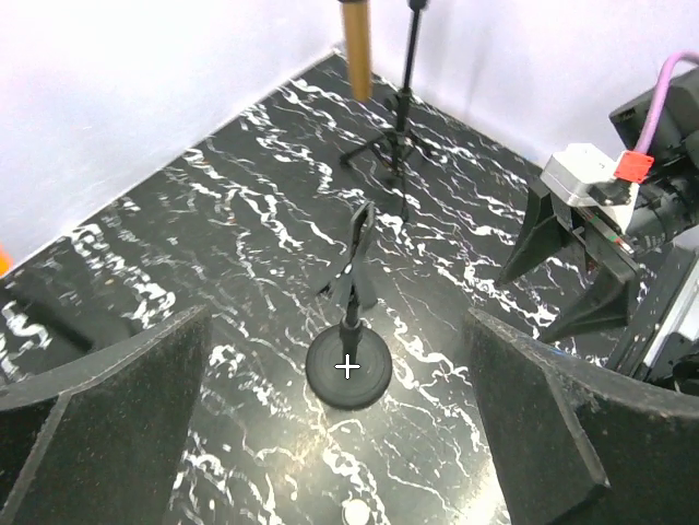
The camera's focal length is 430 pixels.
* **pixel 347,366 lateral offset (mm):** 9 to the right
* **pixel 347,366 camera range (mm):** 527
